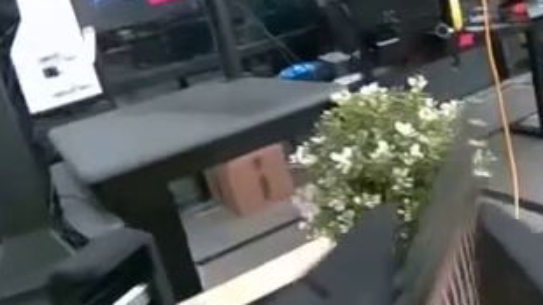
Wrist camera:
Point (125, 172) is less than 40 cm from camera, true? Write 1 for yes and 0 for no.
0

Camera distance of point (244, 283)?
70.3 cm.

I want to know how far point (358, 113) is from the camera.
46.8 cm.

